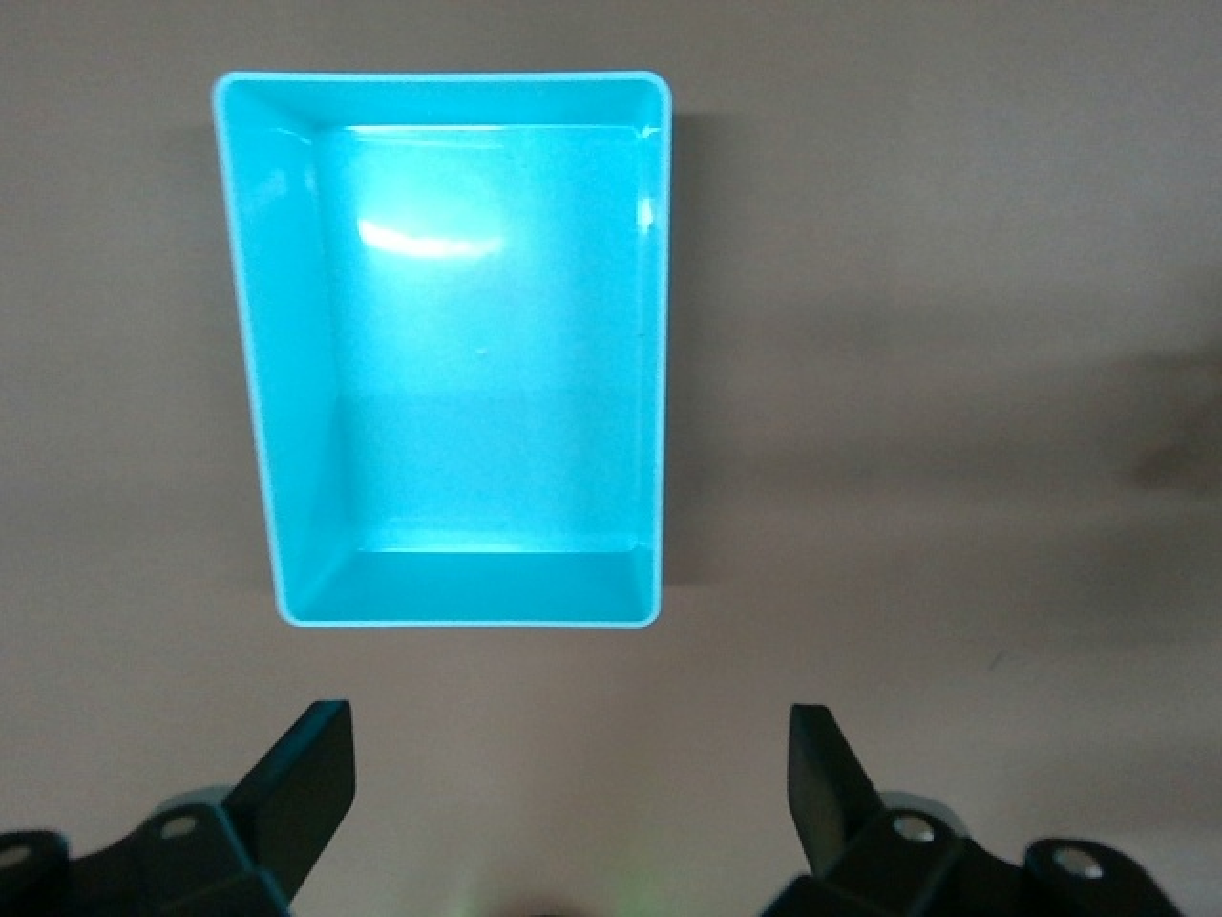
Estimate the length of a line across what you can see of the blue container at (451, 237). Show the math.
Real size ≈ 32.4 cm
Opposite edges: (442, 75), (442, 623)
Apparent size = 623 - 75 = 548 px
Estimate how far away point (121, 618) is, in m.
0.576
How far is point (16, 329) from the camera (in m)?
0.515
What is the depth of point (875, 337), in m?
0.523
